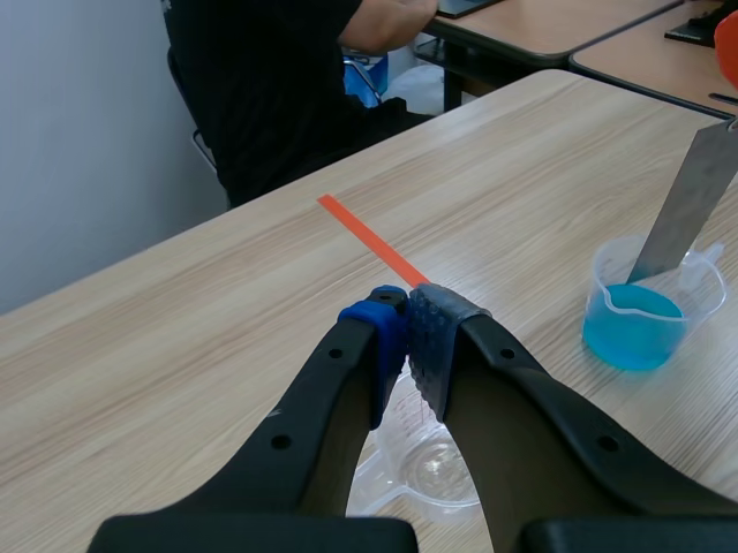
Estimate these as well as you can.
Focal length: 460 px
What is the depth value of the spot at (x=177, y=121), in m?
Close to 1.024 m.

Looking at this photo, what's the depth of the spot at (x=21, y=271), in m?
It's roughly 0.716 m from the lens.

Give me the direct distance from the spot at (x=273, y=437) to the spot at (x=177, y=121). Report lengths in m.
Roughly 1.123 m in a straight line.

